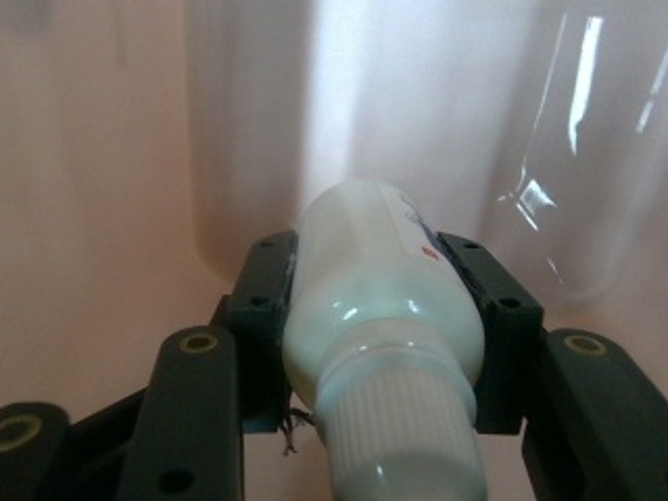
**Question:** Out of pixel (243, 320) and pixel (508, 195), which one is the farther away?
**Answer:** pixel (508, 195)

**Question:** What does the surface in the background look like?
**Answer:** Plain and pale pinkish

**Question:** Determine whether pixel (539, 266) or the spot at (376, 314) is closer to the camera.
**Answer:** spot at (376, 314)

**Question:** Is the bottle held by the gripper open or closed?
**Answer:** Closed

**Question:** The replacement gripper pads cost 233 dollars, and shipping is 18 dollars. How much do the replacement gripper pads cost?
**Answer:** 233 dollars

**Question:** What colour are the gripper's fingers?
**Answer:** The gripper's fingers are black.

